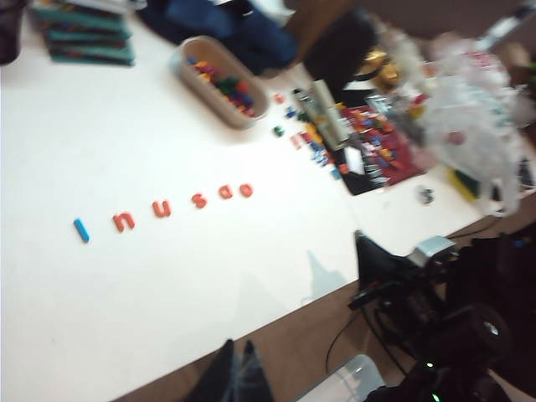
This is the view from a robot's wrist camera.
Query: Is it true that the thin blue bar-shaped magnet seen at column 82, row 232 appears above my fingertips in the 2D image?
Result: Yes.
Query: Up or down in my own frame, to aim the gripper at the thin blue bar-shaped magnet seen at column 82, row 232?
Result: In the gripper frame, the vertical direction toward the thin blue bar-shaped magnet seen at column 82, row 232 is down.
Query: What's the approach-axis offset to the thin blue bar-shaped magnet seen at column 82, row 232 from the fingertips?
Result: Roughly 32.8 cm.
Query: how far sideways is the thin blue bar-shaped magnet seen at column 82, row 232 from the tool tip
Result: For the thin blue bar-shaped magnet seen at column 82, row 232: 23.2 cm left.
